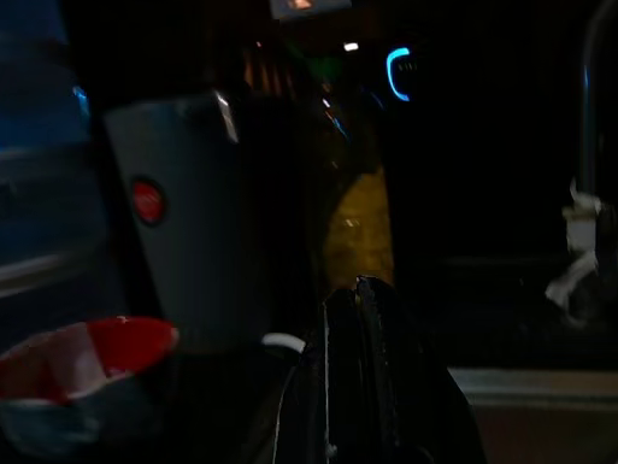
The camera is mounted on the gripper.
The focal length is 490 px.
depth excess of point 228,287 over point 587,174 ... 7 cm.
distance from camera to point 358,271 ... 47 cm.
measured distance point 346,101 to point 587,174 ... 21 cm.
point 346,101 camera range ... 43 cm.
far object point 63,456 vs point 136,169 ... Point 136,169.
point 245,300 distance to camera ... 47 cm.
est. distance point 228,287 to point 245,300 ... 2 cm.
